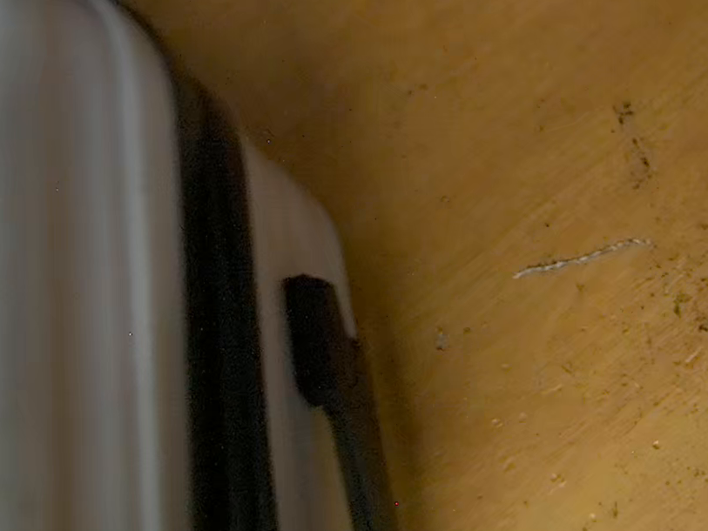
Between the point at x=407, y=362 and the point at x=585, y=489, how far is it? [mm]
99
Between the point at x=519, y=434 and the point at x=440, y=294, how far is it? [mm]
75
Between the point at x=428, y=452 and the point at x=262, y=346, how far is it? [mm]
130
Is the point at x=428, y=452 less than 600 millimeters away from where the picture was taken? Yes or no?
Yes
